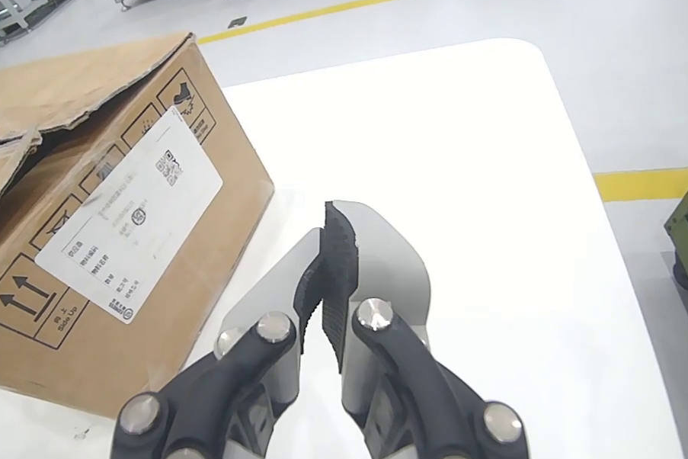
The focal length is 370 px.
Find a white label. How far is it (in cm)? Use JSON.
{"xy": [114, 248], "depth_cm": 21.5}
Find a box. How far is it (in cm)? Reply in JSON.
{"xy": [53, 237], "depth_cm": 18.3}
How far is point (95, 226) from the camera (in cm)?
20.4
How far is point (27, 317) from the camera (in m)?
0.174
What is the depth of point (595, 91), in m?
1.163
